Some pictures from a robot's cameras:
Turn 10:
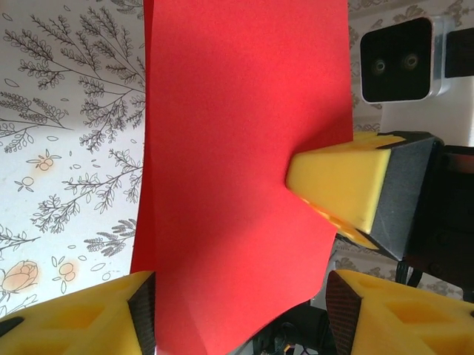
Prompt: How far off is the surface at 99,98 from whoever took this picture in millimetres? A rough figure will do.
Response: I'd estimate 210 mm.

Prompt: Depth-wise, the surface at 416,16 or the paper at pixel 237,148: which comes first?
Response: The closer one is the paper at pixel 237,148.

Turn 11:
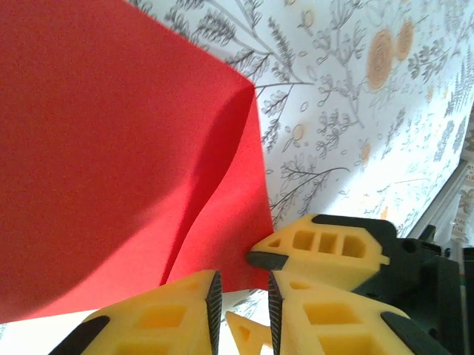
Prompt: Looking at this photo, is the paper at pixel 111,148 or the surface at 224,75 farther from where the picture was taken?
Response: I think the surface at 224,75.

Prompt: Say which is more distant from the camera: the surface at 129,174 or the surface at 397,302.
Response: The surface at 397,302 is the more distant one.

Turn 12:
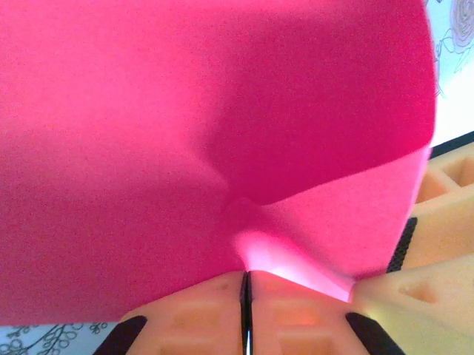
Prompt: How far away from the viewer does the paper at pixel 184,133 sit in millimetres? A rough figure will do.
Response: It's about 70 mm away.

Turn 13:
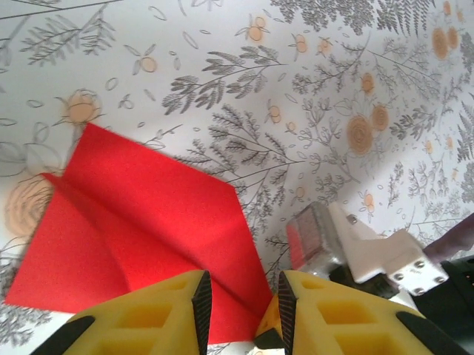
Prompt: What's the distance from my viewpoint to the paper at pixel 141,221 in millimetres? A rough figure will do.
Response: Depth: 172 mm.

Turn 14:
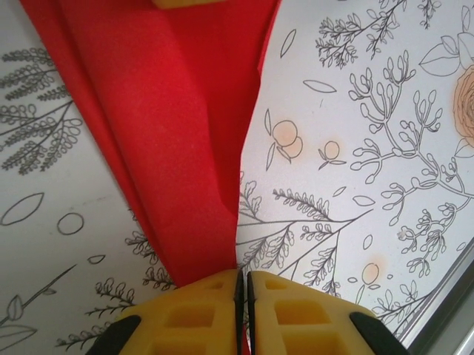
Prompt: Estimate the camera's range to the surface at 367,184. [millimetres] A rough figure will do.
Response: Estimated at 113 mm.

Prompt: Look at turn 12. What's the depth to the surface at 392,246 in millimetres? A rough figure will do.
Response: Estimated at 77 mm.

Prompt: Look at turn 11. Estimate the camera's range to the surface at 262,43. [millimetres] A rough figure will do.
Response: Estimated at 121 mm.

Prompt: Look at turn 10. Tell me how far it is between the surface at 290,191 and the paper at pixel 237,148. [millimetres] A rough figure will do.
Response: I'd say 31 mm.

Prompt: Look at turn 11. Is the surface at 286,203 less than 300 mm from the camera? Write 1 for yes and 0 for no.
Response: 1

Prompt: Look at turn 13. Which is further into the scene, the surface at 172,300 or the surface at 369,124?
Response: The surface at 369,124 sits farther back.

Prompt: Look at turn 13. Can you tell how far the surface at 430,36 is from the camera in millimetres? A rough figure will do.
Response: 361 mm.

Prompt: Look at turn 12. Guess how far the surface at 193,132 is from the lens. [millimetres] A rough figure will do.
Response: I'd estimate 71 mm.

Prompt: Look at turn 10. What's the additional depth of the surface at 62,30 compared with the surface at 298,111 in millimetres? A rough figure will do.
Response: About 70 mm.

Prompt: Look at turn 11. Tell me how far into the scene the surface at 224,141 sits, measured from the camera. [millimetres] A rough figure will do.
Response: Its depth is about 120 mm.

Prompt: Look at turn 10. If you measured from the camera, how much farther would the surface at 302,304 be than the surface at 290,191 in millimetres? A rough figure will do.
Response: It's 352 mm deeper.

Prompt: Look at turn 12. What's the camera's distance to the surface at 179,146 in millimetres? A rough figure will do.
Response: Maybe 70 mm.

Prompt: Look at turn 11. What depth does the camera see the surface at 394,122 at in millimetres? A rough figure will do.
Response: Maybe 248 mm.

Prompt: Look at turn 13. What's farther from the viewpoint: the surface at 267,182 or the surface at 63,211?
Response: The surface at 267,182, by depth.

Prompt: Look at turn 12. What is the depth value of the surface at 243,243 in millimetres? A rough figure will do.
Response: It's 84 mm away.

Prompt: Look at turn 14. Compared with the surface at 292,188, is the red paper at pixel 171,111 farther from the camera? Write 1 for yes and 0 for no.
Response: 0

